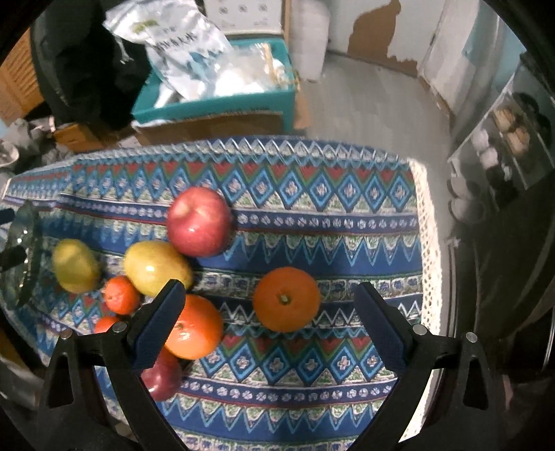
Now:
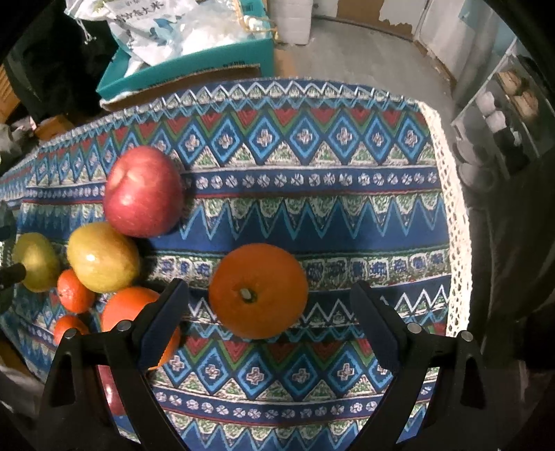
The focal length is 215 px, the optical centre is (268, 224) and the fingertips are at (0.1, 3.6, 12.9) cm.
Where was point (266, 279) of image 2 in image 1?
[296, 290]
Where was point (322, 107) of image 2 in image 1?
[335, 166]
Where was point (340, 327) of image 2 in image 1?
[340, 328]
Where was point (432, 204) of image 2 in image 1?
[410, 243]
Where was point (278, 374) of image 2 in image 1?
[293, 364]
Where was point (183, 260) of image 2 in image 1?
[225, 276]
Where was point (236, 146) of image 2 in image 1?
[269, 193]
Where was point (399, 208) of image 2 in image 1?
[386, 245]
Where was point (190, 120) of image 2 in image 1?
[233, 166]
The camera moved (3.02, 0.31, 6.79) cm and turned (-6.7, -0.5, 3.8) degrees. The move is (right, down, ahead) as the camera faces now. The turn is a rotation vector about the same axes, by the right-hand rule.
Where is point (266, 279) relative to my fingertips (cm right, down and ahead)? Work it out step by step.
Match in image 1: (296, 290)
Lens distortion: too large to triangulate
Estimated depth ~ 11.5 cm
Right of the camera = (x - centre x) * depth / focal length = (266 - 268) * 11.5 / 215 = -0.1 cm
Down from the camera = (y - centre y) * depth / focal length = (279 - 224) * 11.5 / 215 = 2.9 cm
From the fingertips = (right, down, depth) - fingertips = (-0.1, 2.9, 11.5) - (0.1, 3.6, 12.9) = (-0.2, -0.7, -1.4) cm
Would the fingertips close on that exact spot? yes
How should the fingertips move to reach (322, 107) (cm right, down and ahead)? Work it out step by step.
Match in image 1: (335, 166)
Lens distortion: too large to triangulate
Estimated depth ~ 17.7 cm
Right of the camera ~ 5.1 cm
Down from the camera ~ -11.1 cm
From the fingertips = (right, down, depth) - fingertips = (5.1, -11.1, 17.7) - (0.1, 3.6, 12.9) = (5.0, -14.7, 4.8) cm
Would the fingertips close on that exact spot? no
